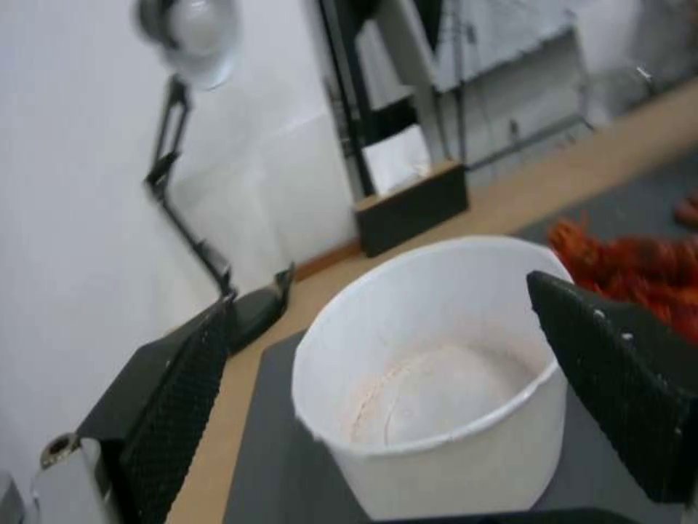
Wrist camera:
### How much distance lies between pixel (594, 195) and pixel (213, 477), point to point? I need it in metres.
~0.652 m

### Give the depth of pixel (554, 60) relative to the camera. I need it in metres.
It's 3.119 m away.

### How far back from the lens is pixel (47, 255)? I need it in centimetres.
Estimated at 79.9 cm.

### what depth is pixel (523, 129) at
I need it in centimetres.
Its depth is about 327.4 cm.

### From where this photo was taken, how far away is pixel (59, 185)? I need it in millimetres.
Depth: 764 mm.

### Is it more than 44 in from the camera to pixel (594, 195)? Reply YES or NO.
NO

